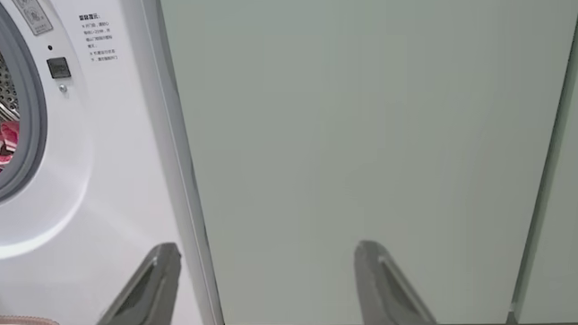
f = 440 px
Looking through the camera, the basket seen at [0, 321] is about 61.3cm away.
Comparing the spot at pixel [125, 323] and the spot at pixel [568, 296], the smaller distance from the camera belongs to the spot at pixel [125, 323].
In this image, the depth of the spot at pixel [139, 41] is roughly 48.4cm.
